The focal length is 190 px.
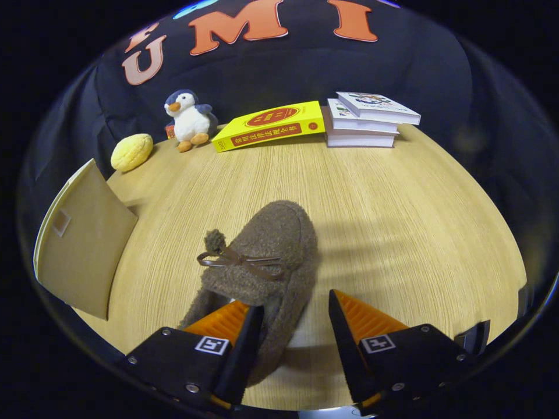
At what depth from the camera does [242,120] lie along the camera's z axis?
471mm

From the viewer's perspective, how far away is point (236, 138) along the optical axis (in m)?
0.40

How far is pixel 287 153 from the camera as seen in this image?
0.37 metres

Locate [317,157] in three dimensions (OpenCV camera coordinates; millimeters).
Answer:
(69, -114, 345)

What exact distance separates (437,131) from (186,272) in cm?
92.8

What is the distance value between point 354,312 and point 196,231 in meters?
0.24

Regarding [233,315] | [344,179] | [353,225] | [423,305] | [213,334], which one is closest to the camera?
[213,334]

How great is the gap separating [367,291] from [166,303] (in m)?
0.25

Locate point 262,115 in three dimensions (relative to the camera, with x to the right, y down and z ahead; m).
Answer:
(-0.051, -0.287, 0.451)

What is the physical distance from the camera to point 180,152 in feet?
1.63

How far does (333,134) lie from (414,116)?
0.20 metres

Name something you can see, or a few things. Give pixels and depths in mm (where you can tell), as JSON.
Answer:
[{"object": "yellow bun-shaped toy", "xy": [131, 152]}, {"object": "yellow book", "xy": [270, 125], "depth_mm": 368}, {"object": "beige storage box", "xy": [85, 238]}, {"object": "wooden table", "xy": [413, 232], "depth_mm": 203}, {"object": "plush penguin", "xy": [190, 120], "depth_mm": 446}, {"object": "brown fuzzy shoe", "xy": [273, 245], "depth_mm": 153}]

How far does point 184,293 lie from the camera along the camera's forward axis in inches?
7.82

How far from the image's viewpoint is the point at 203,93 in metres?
0.56

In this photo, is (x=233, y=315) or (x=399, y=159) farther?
(x=399, y=159)

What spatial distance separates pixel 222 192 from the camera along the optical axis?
32.0 centimetres

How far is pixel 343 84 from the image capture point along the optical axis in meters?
0.48

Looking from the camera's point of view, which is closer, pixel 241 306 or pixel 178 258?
pixel 241 306
